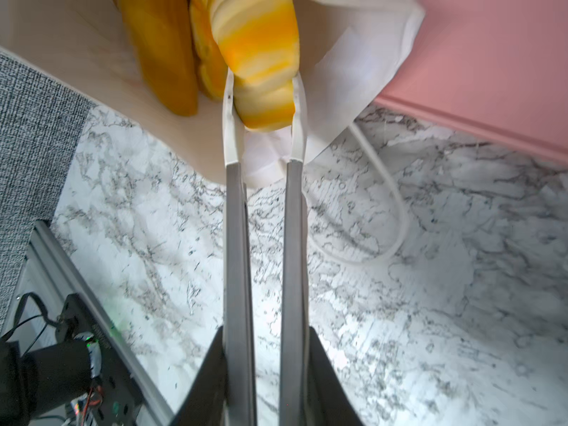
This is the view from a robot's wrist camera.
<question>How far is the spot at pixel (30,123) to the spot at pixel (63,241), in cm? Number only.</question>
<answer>20</answer>
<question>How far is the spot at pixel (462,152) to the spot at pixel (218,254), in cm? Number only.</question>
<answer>21</answer>
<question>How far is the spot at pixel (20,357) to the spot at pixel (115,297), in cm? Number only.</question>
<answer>9</answer>
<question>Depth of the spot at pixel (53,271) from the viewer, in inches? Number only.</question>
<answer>15</answer>
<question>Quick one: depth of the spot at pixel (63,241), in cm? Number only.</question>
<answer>38</answer>
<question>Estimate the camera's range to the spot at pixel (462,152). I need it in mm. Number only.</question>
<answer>157</answer>
